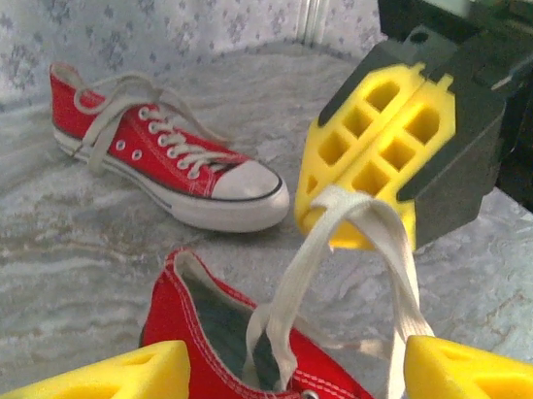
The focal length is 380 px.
Q: An arm moving in from the image's right side grabs the first object it reaches horizontally. Which is it, the shoe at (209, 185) or the marble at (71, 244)?
A. the shoe
B. the marble
A: A
Q: If a vertical line is drawn on the image halfway between the shoe and the marble, is the shoe to its right or left?
A. left
B. right
A: B
